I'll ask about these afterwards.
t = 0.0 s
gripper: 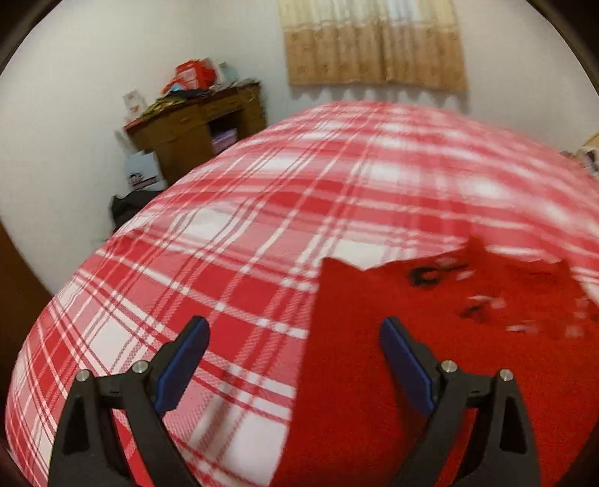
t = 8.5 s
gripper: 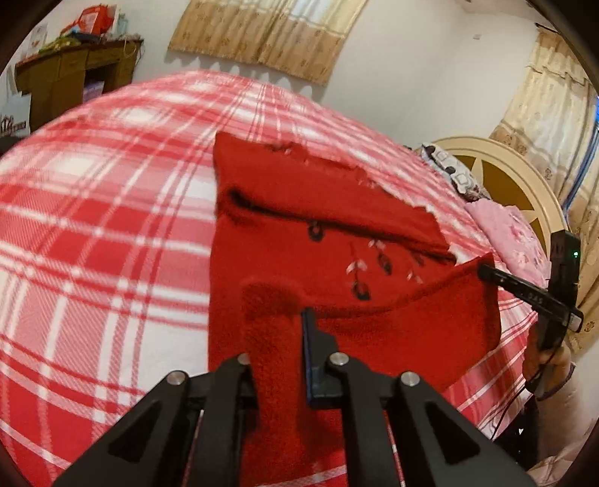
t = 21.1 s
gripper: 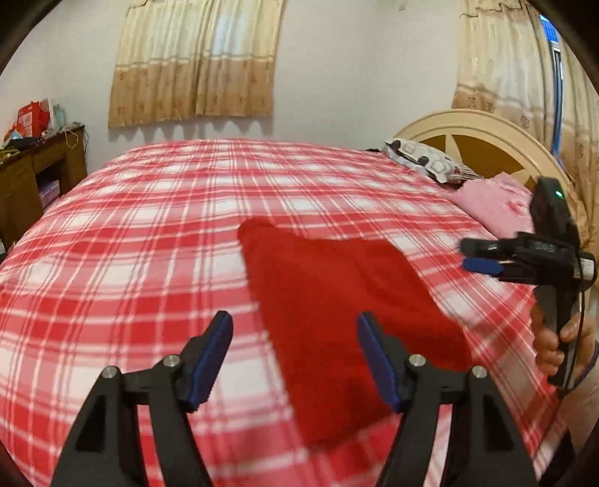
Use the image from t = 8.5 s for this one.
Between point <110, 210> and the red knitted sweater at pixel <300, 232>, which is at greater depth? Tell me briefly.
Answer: The red knitted sweater at pixel <300, 232> is farther.
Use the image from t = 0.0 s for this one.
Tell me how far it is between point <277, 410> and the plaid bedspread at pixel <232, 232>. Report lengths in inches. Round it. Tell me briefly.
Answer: Straight line: 7 inches.
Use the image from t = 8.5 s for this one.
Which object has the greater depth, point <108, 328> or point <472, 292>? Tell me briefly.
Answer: point <472, 292>
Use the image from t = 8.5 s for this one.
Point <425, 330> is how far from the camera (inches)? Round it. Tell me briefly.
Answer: I'd say 7 inches.
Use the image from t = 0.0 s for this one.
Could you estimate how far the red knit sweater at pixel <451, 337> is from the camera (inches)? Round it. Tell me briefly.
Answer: It's about 4 inches away.
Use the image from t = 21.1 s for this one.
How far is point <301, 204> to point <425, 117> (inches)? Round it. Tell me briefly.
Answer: I'd say 58 inches.
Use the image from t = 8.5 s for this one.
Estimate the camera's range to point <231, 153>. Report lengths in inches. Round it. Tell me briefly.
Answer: About 10 inches from the camera.
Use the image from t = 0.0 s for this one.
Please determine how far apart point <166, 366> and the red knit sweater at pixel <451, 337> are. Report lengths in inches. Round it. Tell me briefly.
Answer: Roughly 6 inches in a straight line.
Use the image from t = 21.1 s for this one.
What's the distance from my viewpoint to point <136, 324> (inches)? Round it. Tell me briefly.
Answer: About 8 inches.
